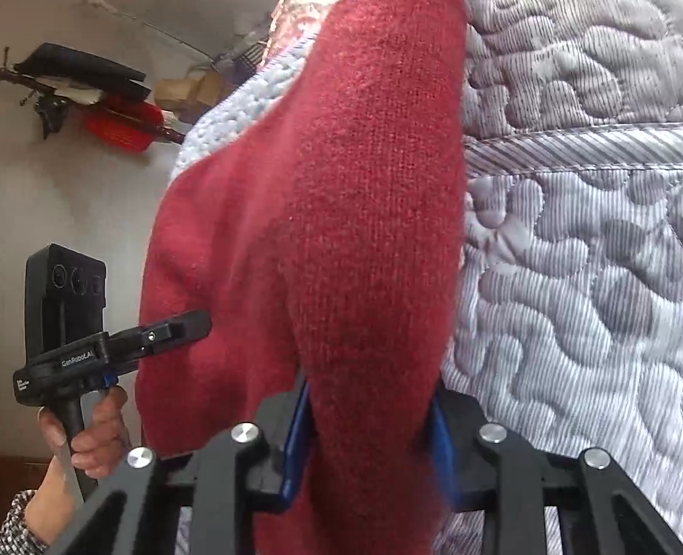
> Which is nearer to us in this shot, the spot at (x=546, y=248) or the spot at (x=612, y=277)?
The spot at (x=612, y=277)
> Which is nearer to us in this shot, the grey quilted bedspread @ (x=656, y=248) or the spot at (x=481, y=156)?
The grey quilted bedspread @ (x=656, y=248)
> Which is nearer to us in this shot, the spot at (x=67, y=243) or the spot at (x=604, y=204)?
The spot at (x=604, y=204)
